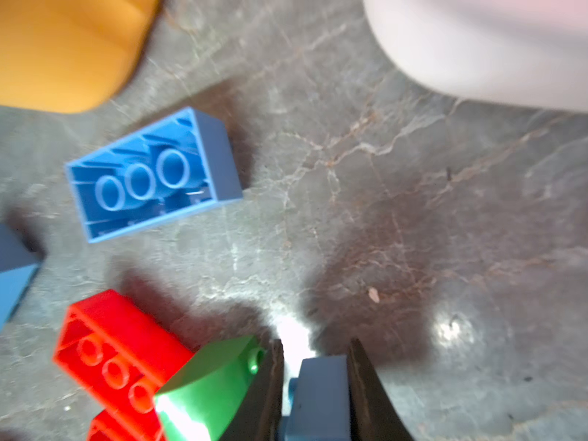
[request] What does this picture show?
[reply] A gripper holds a blue block above a grey marbled surface with blue, red and green toy bricks on it, and parts of an orange object and a pale pink object show at the top.
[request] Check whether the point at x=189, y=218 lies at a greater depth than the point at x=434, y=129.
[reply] yes
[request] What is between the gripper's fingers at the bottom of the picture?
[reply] It is a blue toy block.
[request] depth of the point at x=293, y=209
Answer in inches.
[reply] Close to 4.1 inches.
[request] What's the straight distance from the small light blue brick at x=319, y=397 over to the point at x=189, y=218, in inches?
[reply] Close to 3.5 inches.
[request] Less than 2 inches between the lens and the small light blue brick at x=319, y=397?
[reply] no
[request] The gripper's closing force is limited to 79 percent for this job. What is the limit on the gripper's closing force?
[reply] 79 percent
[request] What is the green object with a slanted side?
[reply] It is a green toy building brick with a slope.
